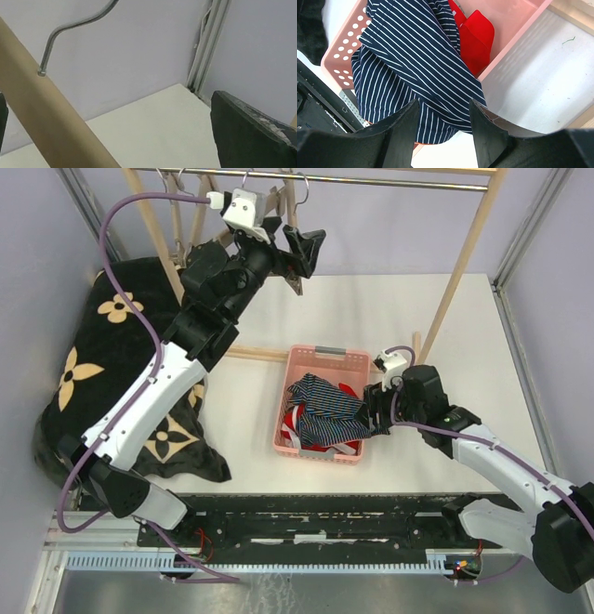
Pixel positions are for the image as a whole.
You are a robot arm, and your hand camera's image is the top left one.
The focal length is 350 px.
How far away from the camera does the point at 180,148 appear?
0.81m

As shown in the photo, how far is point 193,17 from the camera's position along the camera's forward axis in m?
0.87

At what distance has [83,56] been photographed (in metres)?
0.72

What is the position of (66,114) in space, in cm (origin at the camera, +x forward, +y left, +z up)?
(15.0, 3.5, -1.3)

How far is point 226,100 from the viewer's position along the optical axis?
135mm

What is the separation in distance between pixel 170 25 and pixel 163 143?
27.2 cm

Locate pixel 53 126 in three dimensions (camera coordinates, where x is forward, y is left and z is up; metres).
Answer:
(0.150, 0.041, -0.018)

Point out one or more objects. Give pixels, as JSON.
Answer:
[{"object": "bare tan hanger", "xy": [46, 129]}]

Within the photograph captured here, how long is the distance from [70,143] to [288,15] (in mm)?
719

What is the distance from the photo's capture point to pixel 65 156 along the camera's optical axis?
0.479ft

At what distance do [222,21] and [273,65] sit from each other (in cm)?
16.3

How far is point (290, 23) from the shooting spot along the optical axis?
766 mm

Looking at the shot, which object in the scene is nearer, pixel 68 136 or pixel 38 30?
pixel 68 136

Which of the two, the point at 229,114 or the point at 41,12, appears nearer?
the point at 229,114

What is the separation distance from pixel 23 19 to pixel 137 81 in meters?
0.37

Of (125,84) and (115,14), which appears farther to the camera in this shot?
(125,84)

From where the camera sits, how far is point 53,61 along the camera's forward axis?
681 mm

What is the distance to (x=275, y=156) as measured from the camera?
0.10 metres
